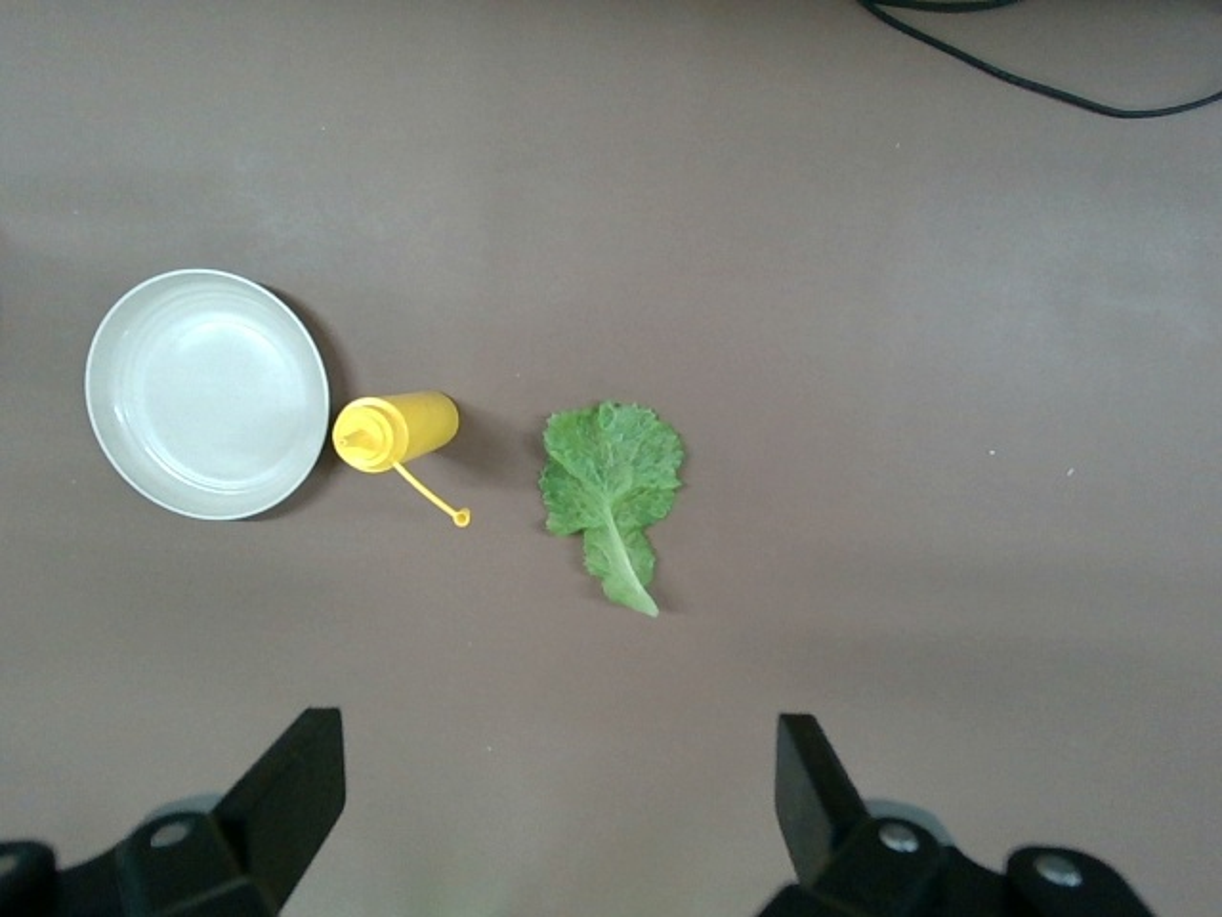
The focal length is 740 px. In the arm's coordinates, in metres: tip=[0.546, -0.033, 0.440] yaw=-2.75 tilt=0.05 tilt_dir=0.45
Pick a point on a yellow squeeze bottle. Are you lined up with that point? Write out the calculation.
Yellow squeeze bottle: at (388, 430)
Where the gripper would land: (623, 473)
Offset right in the picture ≈ -0.144 m
Offset up in the picture ≈ 0.044 m
Picture right, in the arm's axes = (cos(yaw), sin(yaw)) = (cos(-2.75), sin(-2.75)) = (-0.924, -0.382)
Picture up, in the arm's axes = (-sin(yaw), cos(yaw)) = (0.382, -0.924)
Move = offset right × picture right + offset up × picture up = -0.144 × (-0.924, -0.382) + 0.044 × (0.382, -0.924) = (0.150, 0.014) m
Target = tip + move = (0.546, -0.033) + (0.150, 0.014) = (0.696, -0.019) m
Length of the move = √(0.150² + 0.014²) = 0.151 m
Lined up (within 0.02 m)? 0.151 ≥ 0.02, so no
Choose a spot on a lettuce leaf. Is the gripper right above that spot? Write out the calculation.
Lettuce leaf: at (608, 482)
Where the gripper would land: (623, 473)
Offset right in the picture ≈ -0.012 m
Offset up in the picture ≈ -0.007 m
Picture right, in the arm's axes = (cos(yaw), sin(yaw)) = (cos(-2.75), sin(-2.75)) = (-0.924, -0.382)
Picture up, in the arm's axes = (-sin(yaw), cos(yaw)) = (0.382, -0.924)
Move = offset right × picture right + offset up × picture up = -0.012 × (-0.924, -0.382) + (-0.007) × (0.382, -0.924) = (0.008, 0.011) m
Target = tip + move = (0.546, -0.033) + (0.008, 0.011) = (0.554, -0.022) m
Length of the move = √(0.008² + 0.011²) = 0.014 m
Lined up (within 0.02 m)? 0.014 < 0.02, so yes
